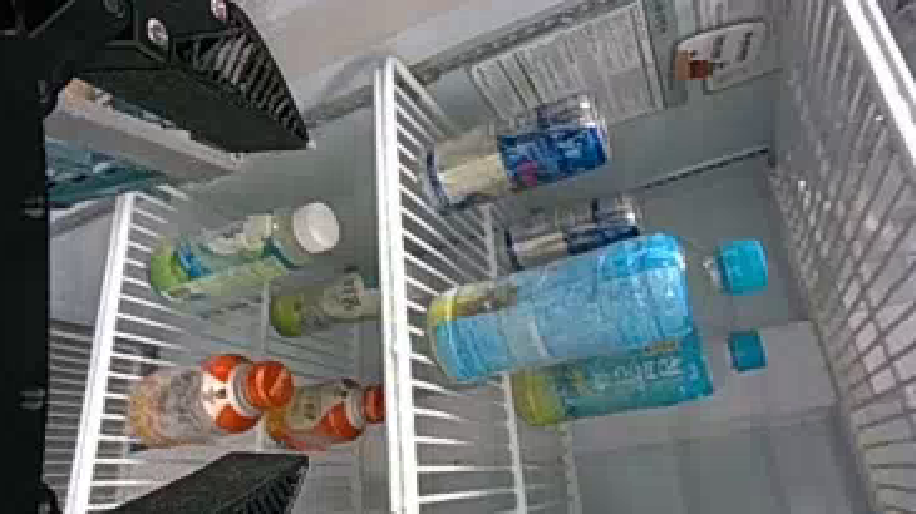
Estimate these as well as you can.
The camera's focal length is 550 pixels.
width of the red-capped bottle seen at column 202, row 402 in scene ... 6 cm.
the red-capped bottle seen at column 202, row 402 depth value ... 41 cm.
